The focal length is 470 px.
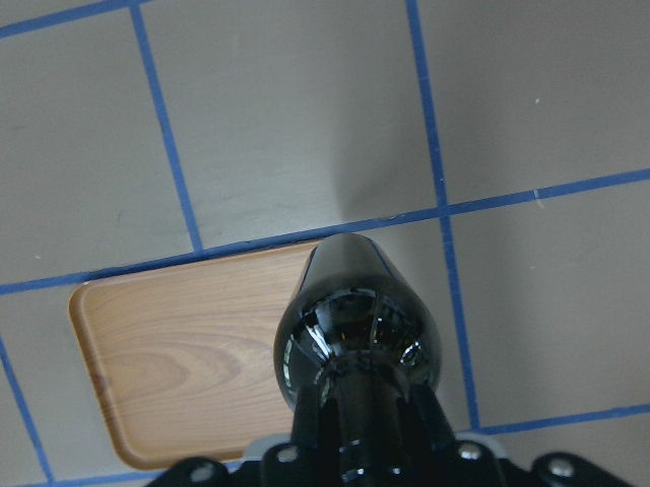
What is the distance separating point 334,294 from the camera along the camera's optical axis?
188 mm

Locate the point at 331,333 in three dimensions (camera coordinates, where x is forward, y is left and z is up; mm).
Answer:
(179, -1, -35)

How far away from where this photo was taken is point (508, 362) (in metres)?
0.476

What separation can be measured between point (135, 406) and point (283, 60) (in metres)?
0.392

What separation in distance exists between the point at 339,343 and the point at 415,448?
0.054 metres

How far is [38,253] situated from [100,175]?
0.109 meters

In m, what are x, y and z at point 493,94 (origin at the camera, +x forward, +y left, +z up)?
(0.420, -0.146, 0.133)

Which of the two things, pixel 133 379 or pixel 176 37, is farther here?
pixel 133 379

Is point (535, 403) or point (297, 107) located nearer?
point (297, 107)

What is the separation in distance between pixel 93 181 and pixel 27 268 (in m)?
0.121

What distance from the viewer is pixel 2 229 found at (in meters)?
0.477

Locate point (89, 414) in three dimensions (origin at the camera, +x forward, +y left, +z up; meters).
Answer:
(0.518, 0.265, -0.190)

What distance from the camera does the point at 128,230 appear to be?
0.468 meters

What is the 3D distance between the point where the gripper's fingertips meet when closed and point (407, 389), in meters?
0.018

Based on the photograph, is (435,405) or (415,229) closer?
(435,405)

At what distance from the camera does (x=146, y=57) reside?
1.416 feet

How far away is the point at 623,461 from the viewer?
493 mm

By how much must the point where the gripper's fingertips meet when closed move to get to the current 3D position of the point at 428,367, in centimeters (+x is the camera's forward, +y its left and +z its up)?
(2.7, -2.7, 0.8)

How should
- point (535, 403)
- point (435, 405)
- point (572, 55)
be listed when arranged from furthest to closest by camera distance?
point (535, 403)
point (572, 55)
point (435, 405)

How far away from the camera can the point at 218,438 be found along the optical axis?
51.4 cm

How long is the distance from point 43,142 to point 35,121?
21mm

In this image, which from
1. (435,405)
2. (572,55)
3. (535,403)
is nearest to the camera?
(435,405)

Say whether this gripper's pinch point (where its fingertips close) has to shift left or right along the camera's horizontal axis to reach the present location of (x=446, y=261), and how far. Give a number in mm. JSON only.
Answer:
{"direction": "right", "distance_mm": 102}

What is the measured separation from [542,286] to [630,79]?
7.88 inches

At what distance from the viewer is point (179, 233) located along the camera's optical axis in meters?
0.466

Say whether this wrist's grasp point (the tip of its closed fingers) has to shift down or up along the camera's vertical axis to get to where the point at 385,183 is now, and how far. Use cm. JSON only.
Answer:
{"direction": "up", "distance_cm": 11.5}

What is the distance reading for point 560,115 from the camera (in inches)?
16.56
